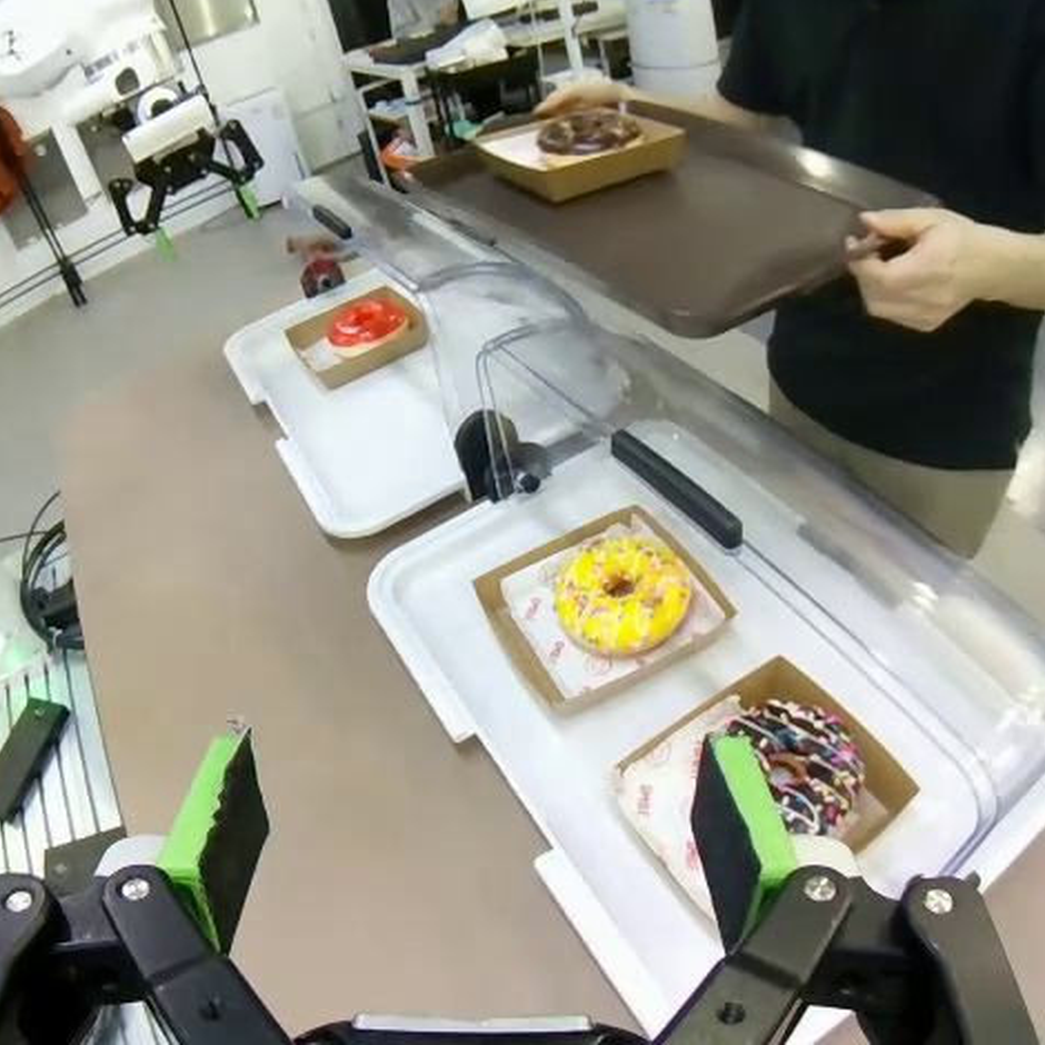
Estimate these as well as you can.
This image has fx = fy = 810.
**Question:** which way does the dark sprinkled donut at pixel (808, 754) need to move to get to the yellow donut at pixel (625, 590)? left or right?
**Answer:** left

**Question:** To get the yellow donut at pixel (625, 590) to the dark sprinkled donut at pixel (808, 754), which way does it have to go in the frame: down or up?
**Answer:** down

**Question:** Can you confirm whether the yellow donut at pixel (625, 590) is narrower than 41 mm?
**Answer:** no

